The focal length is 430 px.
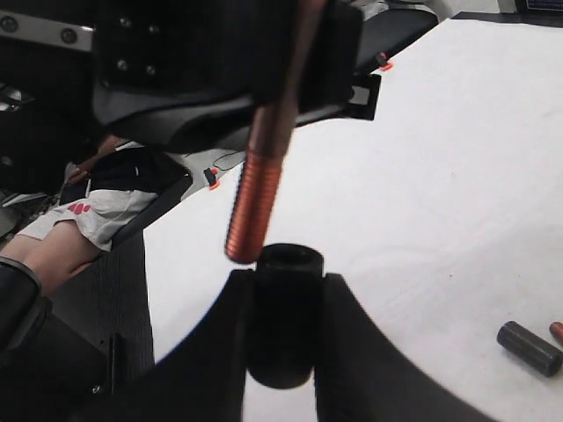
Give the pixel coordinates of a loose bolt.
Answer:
[559, 331]

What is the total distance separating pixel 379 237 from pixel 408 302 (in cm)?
8.1

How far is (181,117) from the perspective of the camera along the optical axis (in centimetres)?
11.8

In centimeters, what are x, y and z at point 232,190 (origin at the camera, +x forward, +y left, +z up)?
(62.4, 7.7, 0.2)

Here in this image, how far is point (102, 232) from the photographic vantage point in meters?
1.338

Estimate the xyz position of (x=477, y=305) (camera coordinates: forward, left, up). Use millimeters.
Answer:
(305, -135, -80)

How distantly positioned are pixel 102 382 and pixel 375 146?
0.389 meters

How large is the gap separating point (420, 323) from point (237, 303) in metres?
0.254

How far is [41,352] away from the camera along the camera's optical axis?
1.280 feet

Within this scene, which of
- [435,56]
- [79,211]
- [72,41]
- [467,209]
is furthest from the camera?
[79,211]

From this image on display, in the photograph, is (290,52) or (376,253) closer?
(290,52)

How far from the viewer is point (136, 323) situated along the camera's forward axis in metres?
0.499

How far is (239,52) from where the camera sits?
85 mm

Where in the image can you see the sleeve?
[286, 303]

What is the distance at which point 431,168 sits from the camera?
0.439m

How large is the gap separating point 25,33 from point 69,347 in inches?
14.86

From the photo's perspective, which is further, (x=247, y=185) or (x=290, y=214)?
(x=290, y=214)

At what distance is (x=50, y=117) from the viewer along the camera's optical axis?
0.663 feet

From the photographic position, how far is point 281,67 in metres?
0.084
